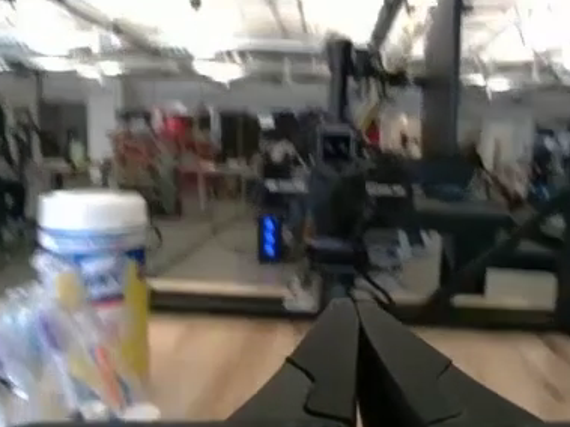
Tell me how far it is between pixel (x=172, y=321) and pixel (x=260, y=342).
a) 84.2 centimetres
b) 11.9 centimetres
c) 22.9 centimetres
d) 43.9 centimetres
b
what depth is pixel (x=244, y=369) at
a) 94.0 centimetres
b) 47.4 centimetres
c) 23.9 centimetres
b
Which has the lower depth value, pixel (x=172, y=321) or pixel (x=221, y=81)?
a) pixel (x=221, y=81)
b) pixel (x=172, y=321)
b
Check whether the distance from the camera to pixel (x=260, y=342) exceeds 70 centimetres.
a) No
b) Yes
a
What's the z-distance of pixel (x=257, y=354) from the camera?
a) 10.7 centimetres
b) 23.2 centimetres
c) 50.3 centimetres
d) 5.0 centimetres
c
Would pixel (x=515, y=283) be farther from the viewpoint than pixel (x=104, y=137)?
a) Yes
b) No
b
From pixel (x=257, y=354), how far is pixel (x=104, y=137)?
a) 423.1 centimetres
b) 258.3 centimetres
a
